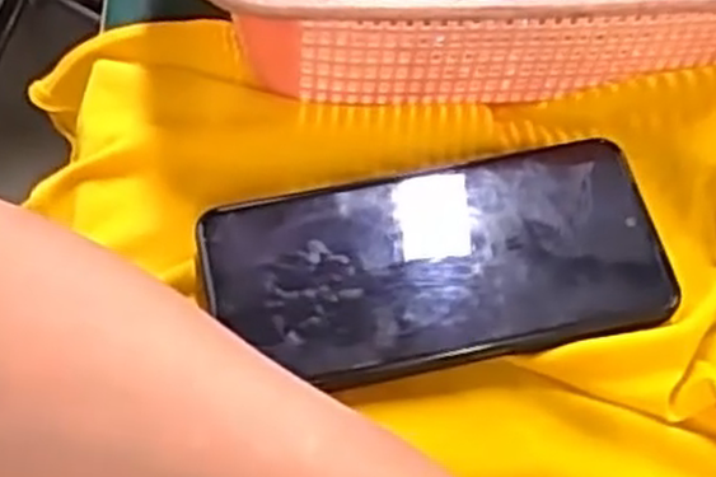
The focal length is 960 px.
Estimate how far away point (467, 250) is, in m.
0.337
